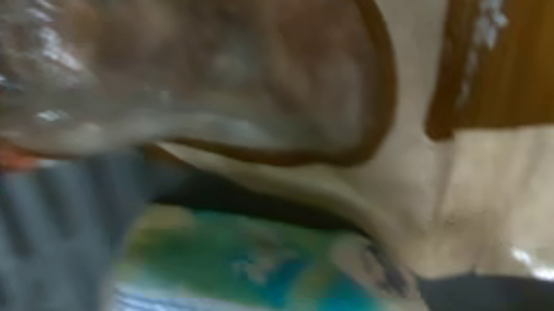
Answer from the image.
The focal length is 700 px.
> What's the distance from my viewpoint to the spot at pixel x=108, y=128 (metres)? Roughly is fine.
That's 0.17 metres.
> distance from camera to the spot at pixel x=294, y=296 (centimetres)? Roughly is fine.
It's 16 centimetres away.
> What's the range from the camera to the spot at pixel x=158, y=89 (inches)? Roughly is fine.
The spot at pixel x=158, y=89 sits about 7 inches away.
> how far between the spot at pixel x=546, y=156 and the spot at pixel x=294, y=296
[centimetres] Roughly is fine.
8 centimetres or so.
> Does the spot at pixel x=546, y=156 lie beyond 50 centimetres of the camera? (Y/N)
N
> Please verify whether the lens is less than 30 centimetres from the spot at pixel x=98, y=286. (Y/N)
Y
